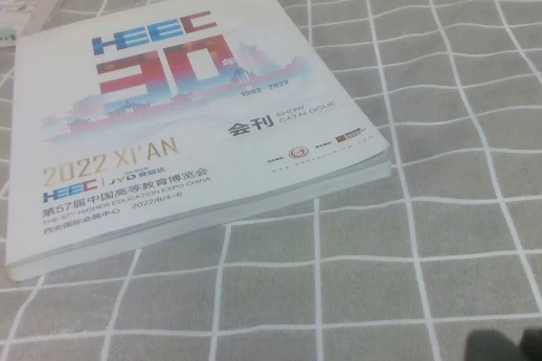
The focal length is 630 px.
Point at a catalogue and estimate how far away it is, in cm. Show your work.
Location: (153, 130)
Edge pixels: (10, 162), (332, 73)
Size in pixels = sqrt((332 - 10)**2 + (162 - 73)**2) = 334 px
Real size ~ 21.0 cm
Distance from the camera = focal length * real size / size in pixels = 630 * 21.0 / 334 = 39.6 cm
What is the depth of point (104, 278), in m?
0.326
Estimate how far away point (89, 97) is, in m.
0.430
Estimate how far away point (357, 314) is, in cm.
28.3
